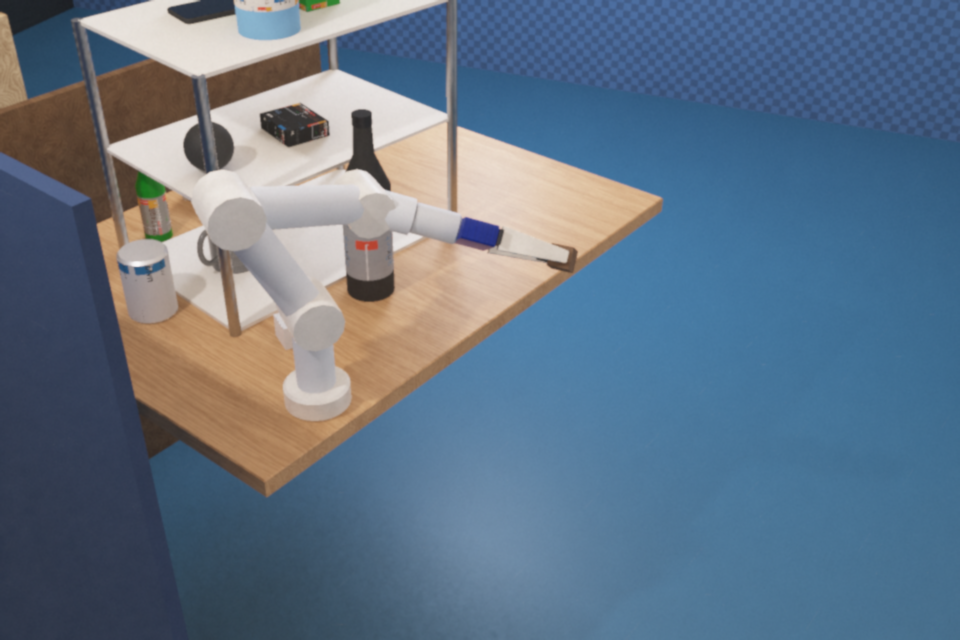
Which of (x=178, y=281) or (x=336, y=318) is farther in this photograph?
(x=178, y=281)

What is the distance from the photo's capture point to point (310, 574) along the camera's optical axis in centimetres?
215.3

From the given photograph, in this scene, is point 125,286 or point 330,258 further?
point 330,258

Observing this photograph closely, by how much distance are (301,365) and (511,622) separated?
909mm

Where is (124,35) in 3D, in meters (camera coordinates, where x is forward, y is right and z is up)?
(1.465, -0.495, 0.396)

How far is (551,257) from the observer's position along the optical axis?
4.848ft

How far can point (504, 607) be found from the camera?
2.090m

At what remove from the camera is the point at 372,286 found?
163.8 cm

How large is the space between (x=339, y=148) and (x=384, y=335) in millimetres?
304

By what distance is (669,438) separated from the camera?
2515mm

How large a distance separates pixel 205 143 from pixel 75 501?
1.590 feet

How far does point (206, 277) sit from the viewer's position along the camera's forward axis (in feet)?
5.561

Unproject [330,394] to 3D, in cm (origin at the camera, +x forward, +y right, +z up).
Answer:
(140.6, -20.0, -10.0)

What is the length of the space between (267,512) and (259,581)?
0.640 feet

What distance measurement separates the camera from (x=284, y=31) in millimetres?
1459

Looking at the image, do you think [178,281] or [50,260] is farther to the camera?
[178,281]

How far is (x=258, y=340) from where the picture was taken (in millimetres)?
1565
